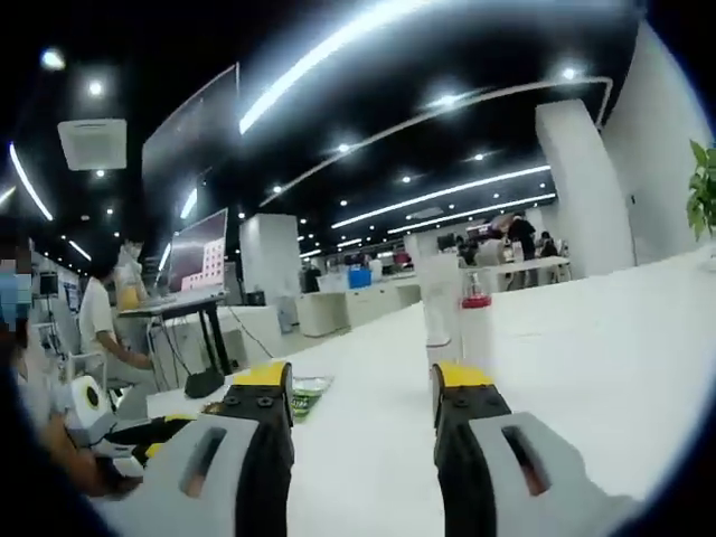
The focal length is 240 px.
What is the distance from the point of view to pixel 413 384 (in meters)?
0.20

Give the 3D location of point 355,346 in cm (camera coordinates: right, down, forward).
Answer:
(-1.0, 10.7, 29.0)

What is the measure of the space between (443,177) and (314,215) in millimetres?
1908

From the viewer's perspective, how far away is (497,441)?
0.151ft

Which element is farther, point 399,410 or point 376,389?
point 376,389

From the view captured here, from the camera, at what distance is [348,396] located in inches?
7.29

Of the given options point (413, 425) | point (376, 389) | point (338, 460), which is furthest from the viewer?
point (376, 389)

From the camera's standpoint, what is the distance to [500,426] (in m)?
0.05

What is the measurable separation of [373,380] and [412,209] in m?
3.11

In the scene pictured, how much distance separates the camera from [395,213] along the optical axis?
315.6 centimetres

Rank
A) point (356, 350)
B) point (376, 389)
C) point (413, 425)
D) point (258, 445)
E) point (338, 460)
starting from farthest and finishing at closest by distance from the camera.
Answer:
point (356, 350) → point (376, 389) → point (413, 425) → point (338, 460) → point (258, 445)

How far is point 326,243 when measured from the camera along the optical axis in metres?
3.26

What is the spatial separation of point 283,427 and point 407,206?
3230 mm

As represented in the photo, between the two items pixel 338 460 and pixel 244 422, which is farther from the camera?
pixel 338 460

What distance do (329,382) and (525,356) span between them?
0.22 meters

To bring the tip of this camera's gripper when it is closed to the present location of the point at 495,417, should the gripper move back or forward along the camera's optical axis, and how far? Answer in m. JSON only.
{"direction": "back", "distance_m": 0.072}

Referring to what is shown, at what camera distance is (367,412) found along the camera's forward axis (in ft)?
0.54

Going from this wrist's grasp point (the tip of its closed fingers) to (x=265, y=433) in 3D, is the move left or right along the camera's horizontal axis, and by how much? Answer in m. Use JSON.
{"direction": "left", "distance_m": 0.041}

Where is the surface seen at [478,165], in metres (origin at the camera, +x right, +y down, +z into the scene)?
(1.514, -1.279, 2.653)

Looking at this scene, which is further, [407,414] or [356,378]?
[356,378]

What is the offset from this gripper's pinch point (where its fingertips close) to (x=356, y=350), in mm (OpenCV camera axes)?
(-19, 53, 150)

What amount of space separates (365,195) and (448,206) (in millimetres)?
1166

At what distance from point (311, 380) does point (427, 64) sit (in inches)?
83.02

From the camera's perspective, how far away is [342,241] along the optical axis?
10.568ft

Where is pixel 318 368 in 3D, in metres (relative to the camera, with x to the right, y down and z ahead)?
(-0.048, 0.114, 0.233)

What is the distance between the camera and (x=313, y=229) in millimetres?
3468

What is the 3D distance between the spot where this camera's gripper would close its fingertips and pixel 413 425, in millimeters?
74
